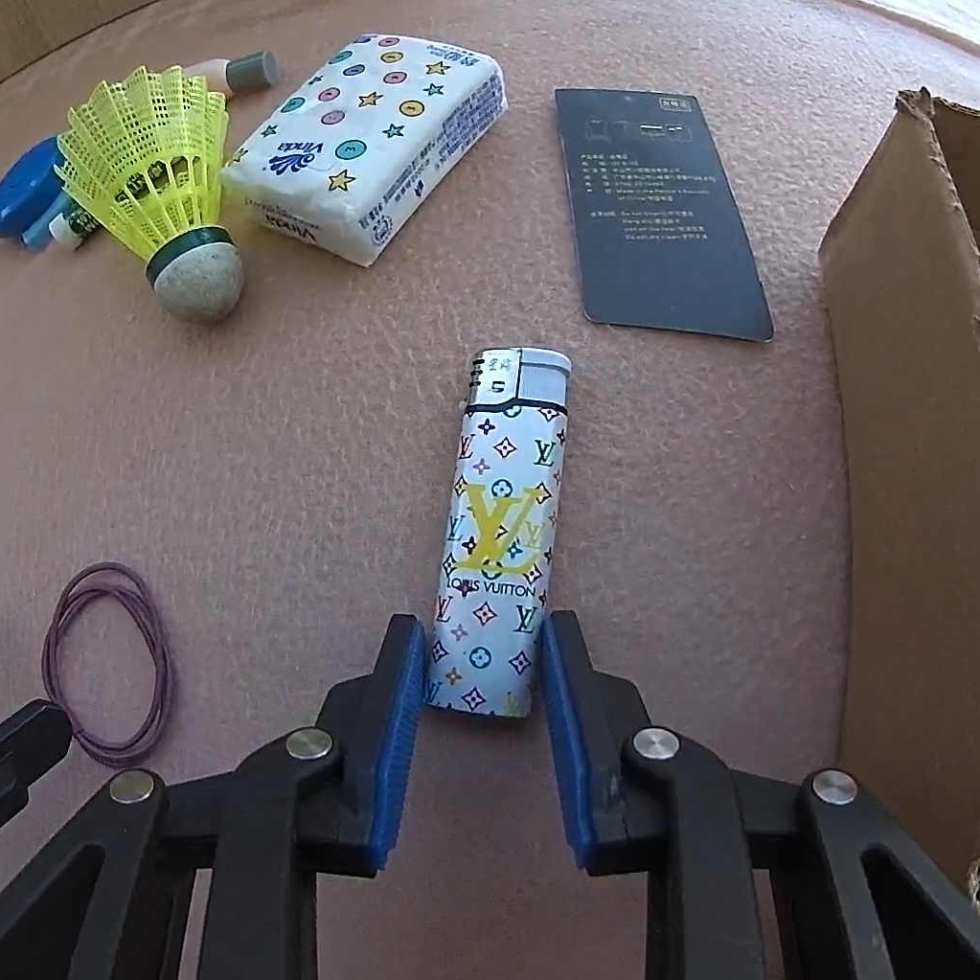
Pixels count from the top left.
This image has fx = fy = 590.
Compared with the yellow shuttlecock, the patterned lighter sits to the right in the photo.
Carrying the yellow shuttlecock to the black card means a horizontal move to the right in the frame.
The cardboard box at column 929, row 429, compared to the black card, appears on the right side in the image.
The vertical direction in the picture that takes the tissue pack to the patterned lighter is down.
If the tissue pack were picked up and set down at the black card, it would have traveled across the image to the right.
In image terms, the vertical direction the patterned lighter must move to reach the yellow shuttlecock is up.
